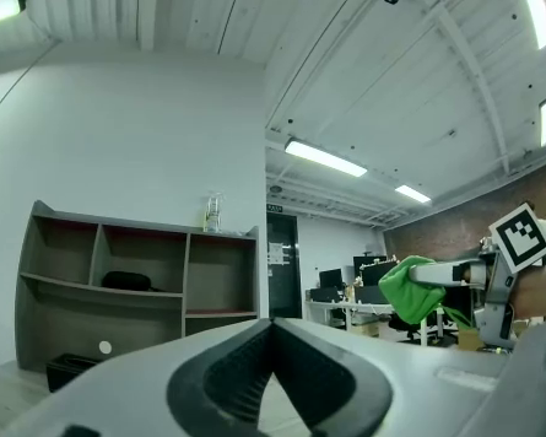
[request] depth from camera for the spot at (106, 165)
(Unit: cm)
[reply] 65.3 centimetres
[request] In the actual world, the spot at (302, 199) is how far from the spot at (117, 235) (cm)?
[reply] 355.8 centimetres
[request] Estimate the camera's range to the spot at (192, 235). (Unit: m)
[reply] 0.620 metres
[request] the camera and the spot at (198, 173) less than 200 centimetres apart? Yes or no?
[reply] Yes
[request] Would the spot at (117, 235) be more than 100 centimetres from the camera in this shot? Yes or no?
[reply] No
